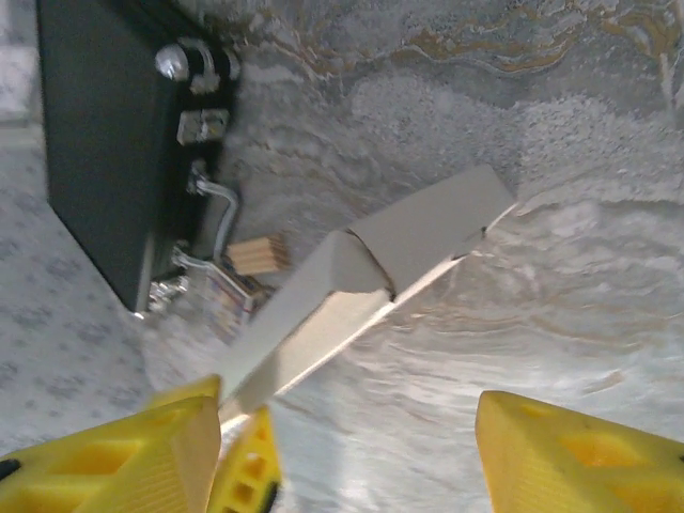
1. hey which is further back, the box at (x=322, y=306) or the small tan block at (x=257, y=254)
small tan block
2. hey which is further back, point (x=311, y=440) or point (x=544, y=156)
point (x=311, y=440)
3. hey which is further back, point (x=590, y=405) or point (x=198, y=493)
point (x=590, y=405)
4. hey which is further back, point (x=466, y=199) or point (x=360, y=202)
point (x=360, y=202)
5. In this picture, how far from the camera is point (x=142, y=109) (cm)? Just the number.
30.5
